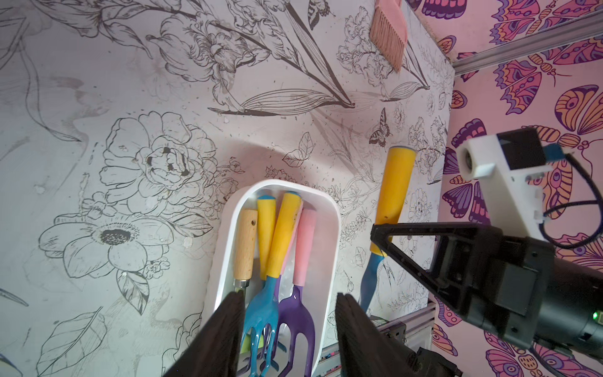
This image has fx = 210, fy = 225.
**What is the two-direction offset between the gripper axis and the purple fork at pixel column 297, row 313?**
Right by 0.8 centimeters, down by 19.2 centimeters

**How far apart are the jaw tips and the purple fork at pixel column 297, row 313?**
About 22.8 centimeters

